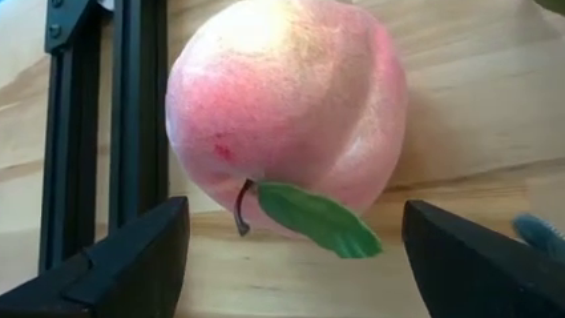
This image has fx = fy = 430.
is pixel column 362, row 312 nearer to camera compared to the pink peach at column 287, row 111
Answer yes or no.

No

